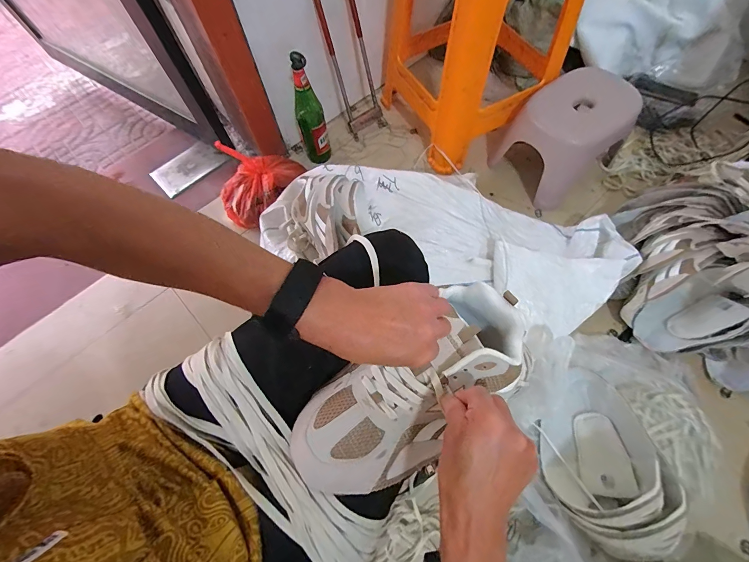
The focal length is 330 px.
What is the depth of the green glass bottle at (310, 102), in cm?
85.1
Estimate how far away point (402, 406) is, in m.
0.301
